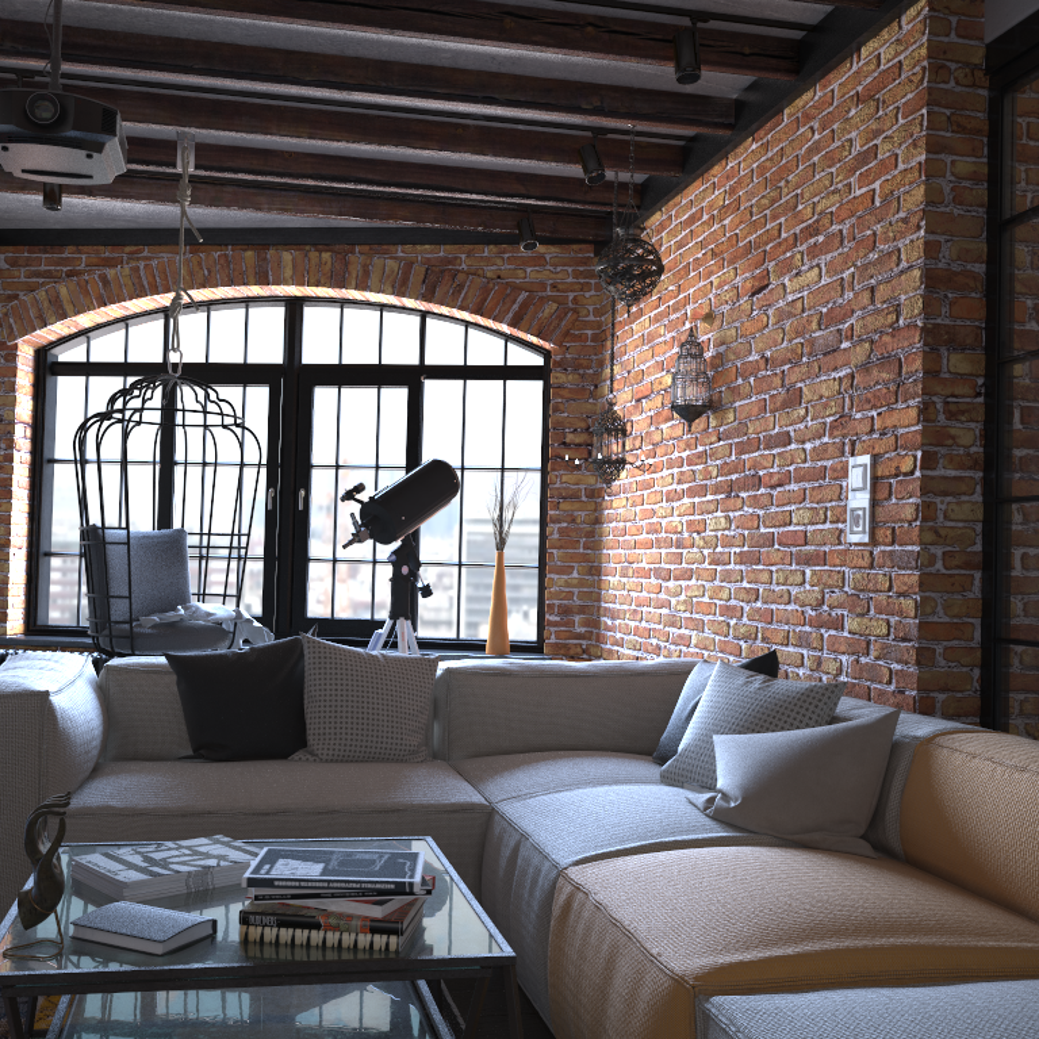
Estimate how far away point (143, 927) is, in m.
1.80
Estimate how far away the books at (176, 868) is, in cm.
216.0
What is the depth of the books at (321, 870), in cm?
189.0
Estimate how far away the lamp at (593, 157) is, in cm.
477.5
